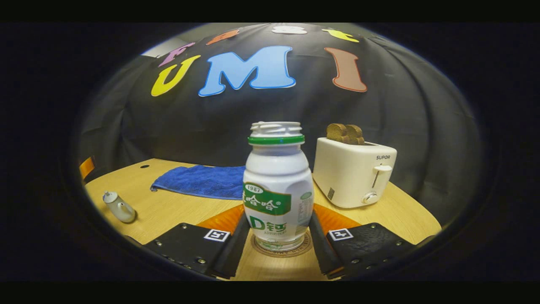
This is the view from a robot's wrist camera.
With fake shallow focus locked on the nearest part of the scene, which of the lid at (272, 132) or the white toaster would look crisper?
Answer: the lid
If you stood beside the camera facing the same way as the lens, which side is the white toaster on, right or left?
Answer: right
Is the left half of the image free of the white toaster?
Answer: yes
